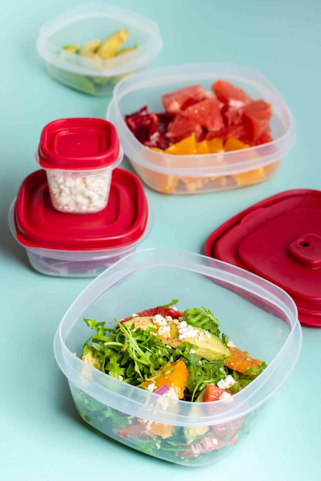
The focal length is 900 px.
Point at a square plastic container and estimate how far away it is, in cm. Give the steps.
Pixel: (192, 291)
Edges: (67, 377), (296, 322)
Size in the image = √((296 - 67)² + (377 - 322)²) = 236 px
True size ≈ 17.5 cm
Distance = focal length · true size / size in the image = 900 · 17.5 / 236 = 66.7 cm
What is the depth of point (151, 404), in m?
0.599
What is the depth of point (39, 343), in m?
0.716
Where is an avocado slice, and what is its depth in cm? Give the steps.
Pixel: (203, 344)
Edges: (126, 321), (229, 354)
Size in the image = √((229 - 126)² + (354 - 321)²) = 108 px
True size ≈ 7.8 cm
Distance = focal length · true size / size in the image = 900 · 7.8 / 108 = 65.0 cm
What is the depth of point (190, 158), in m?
0.827
